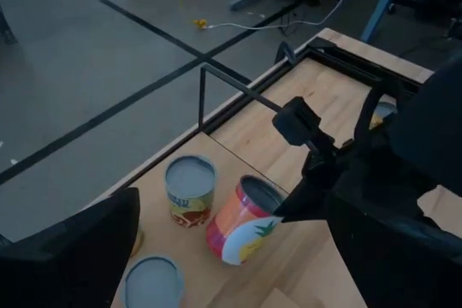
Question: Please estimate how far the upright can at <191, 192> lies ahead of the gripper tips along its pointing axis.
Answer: Approximately 20.0 cm.

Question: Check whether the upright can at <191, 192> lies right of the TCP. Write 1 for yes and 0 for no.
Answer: 0

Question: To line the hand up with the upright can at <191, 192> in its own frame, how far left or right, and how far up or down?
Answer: Left by 3.8 cm, down by 9.8 cm.

